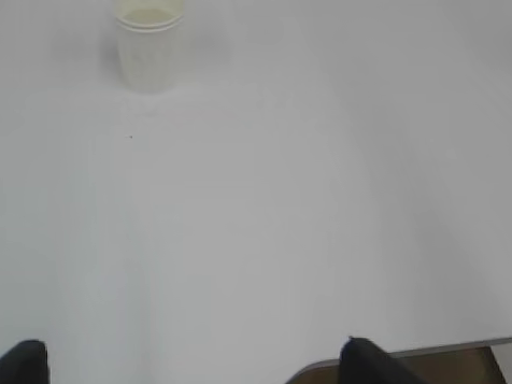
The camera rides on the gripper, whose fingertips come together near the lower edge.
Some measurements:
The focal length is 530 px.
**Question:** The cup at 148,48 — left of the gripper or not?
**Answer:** yes

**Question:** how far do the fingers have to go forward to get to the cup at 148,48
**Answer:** The cup at 148,48 is 0.409 m ahead.

